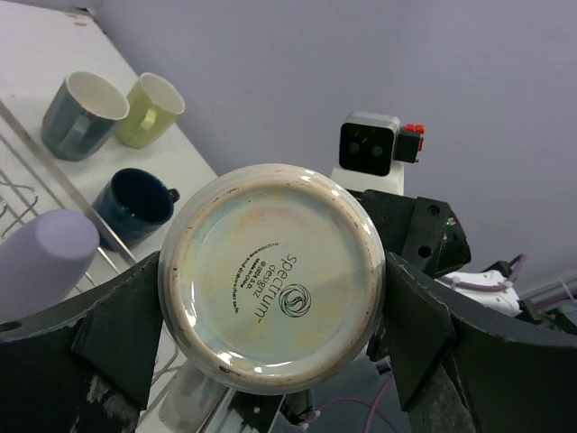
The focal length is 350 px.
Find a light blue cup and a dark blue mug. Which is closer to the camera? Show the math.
Light blue cup: pixel (87, 108), depth: about 43.4 cm
Dark blue mug: pixel (135, 203), depth: about 51.8 cm
Depths: 43.4 < 51.8
Closer to the camera: light blue cup
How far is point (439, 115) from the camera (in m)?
0.65
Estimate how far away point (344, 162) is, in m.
0.28
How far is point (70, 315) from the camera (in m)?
0.08
